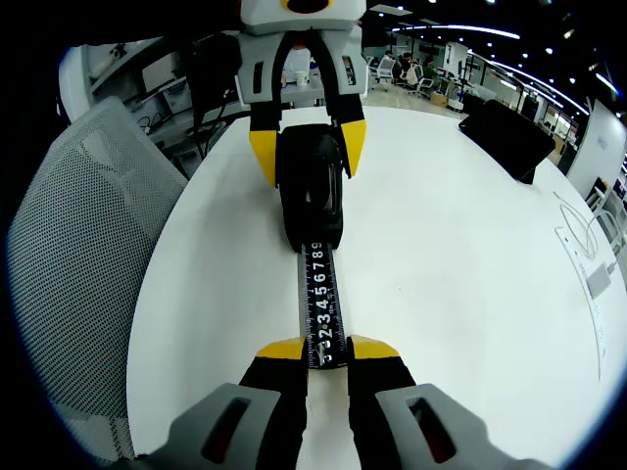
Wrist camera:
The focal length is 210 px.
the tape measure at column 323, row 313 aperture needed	2.2 cm
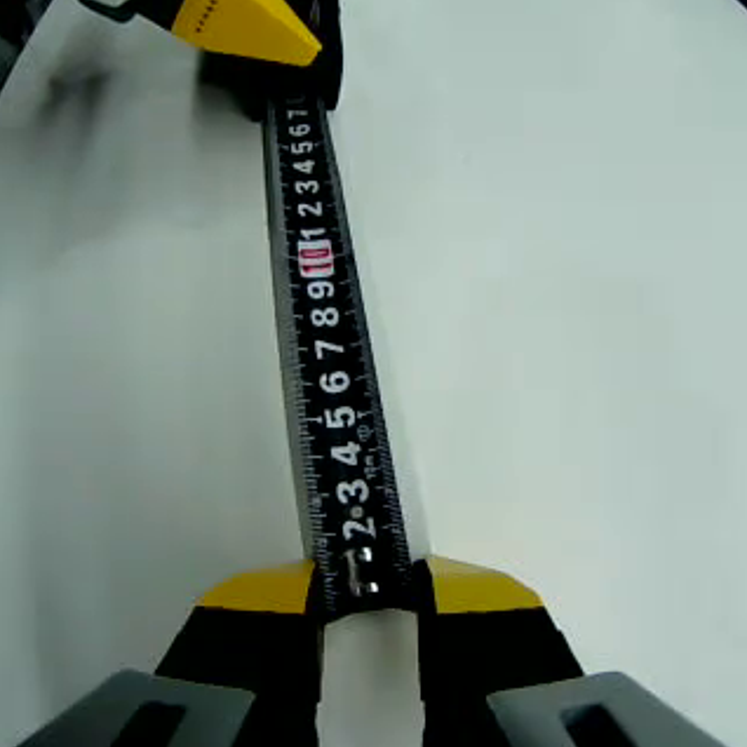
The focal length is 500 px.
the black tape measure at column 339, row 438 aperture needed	2.4 cm
